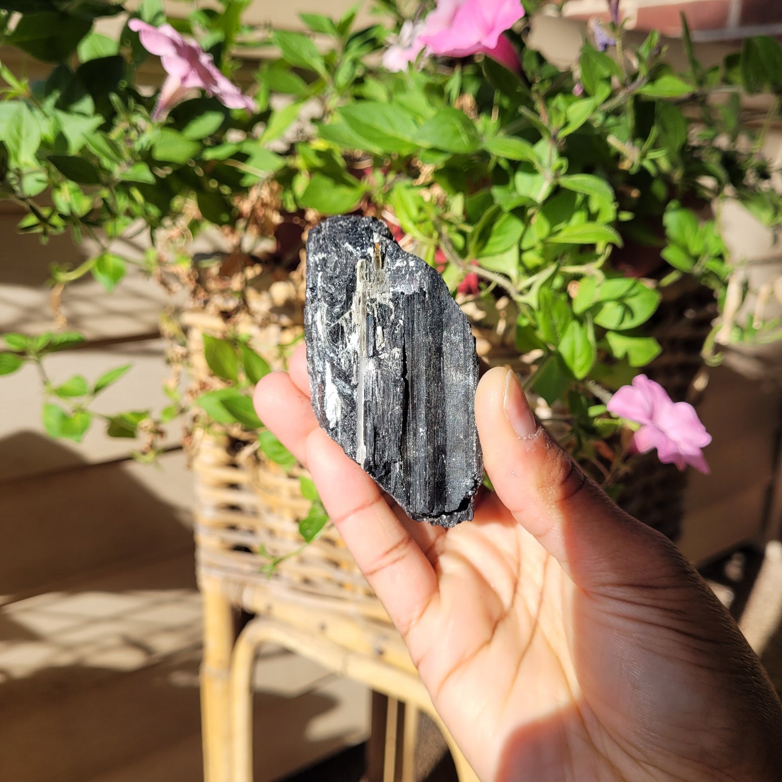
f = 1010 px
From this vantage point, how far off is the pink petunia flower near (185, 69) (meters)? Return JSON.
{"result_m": 0.485}
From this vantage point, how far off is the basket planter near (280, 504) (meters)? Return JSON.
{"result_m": 0.597}
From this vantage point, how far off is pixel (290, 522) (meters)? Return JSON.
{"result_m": 0.602}
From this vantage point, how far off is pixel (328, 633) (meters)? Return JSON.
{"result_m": 0.617}
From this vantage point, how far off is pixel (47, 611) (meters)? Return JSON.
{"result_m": 0.714}
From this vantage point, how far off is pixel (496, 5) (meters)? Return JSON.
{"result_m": 0.449}
